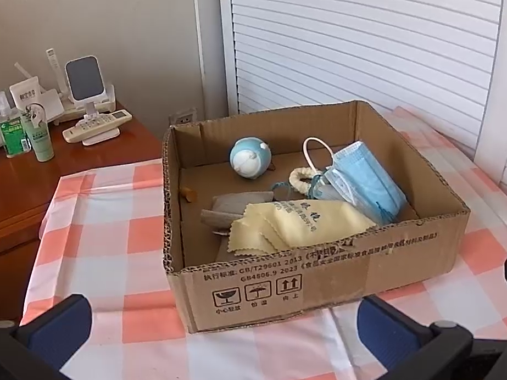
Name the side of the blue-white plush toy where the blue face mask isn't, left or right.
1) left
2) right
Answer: 1) left
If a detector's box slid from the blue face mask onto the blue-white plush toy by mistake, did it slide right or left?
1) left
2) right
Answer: 1) left
